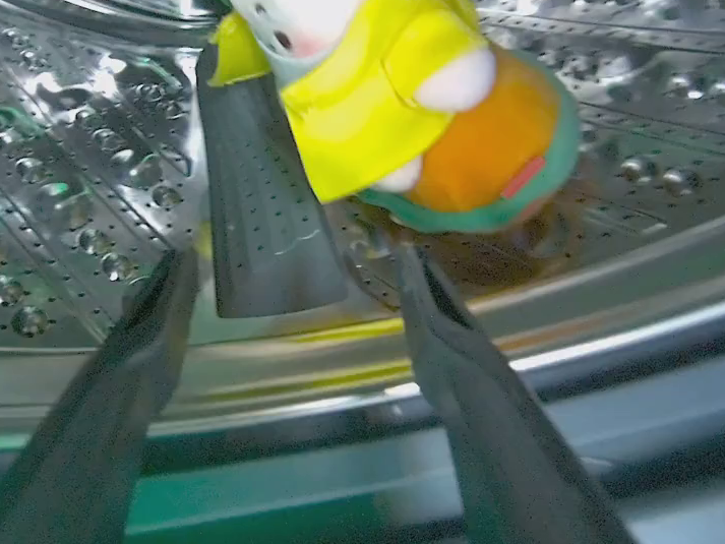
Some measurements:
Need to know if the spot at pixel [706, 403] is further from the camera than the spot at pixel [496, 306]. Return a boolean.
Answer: False
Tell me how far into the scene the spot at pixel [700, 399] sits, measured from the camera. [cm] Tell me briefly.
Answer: I'd say 11.2 cm.
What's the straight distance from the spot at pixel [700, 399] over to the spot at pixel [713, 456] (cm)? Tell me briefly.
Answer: Close to 1.1 cm.
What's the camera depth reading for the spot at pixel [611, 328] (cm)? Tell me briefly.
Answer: It's 12.5 cm away.
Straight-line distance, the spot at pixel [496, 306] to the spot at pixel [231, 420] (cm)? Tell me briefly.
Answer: 7.6 cm
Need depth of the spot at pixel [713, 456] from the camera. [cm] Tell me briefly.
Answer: The camera is 10.9 cm from the spot at pixel [713, 456].
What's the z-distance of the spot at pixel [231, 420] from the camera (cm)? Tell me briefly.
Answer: The camera is 11.3 cm from the spot at pixel [231, 420].
